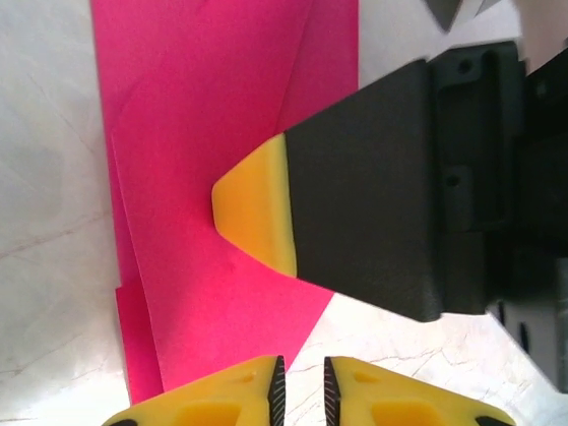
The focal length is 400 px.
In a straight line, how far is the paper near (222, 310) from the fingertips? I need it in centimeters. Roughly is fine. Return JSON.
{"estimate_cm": 5}
